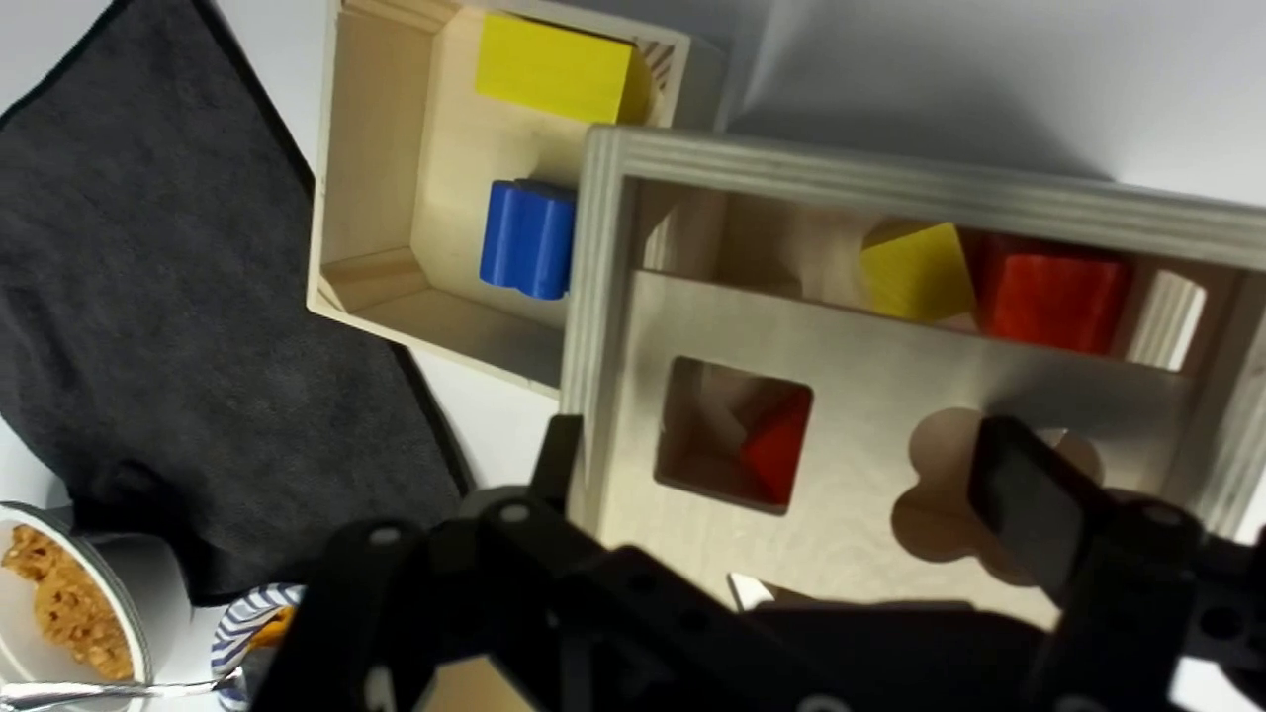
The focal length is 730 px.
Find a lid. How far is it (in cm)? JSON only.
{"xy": [851, 414], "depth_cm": 17.4}
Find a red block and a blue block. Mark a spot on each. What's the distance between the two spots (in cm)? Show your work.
Red block: pixel (1057, 297), depth ≈ 20.1 cm
Blue block: pixel (524, 243), depth ≈ 28.8 cm
Difference across the image ≈ 16.3 cm
Depth difference = 28.8 − 20.1 = 8.7 cm
Distance = √(difference across the image² + depth difference²) = √(16.3² + 8.7²) = 18.5 cm
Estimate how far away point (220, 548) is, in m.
0.434
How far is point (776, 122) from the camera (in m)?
0.279
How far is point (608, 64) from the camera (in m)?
0.264
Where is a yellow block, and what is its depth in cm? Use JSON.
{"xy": [920, 271], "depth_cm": 23.8}
